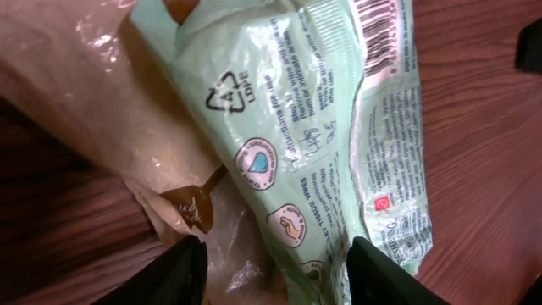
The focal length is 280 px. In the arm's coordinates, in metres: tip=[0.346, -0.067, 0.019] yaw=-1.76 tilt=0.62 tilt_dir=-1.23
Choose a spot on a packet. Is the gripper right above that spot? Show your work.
Packet: at (266, 60)
Going straight down, the gripper lands at: (269, 250)
Offset right in the picture: about -0.013 m
Offset up in the picture: about 0.060 m
Picture right, in the arm's axes = (cos(yaw), sin(yaw)) = (cos(-1.76), sin(-1.76)) = (-0.188, -0.982)
Picture up, in the arm's axes = (-sin(yaw), cos(yaw)) = (0.982, -0.188)
Move = offset right * picture right + offset up * picture up = -0.013 * (-0.188, -0.982) + 0.060 * (0.982, -0.188) = (0.061, 0.001) m
Target = tip + move = (0.346, -0.067) + (0.061, 0.001) = (0.407, -0.066) m
Distance to move = sqrt(0.061^2 + 0.001^2) = 0.061 m
Lined up (within 0.02 m)? 0.061 >= 0.02, so no
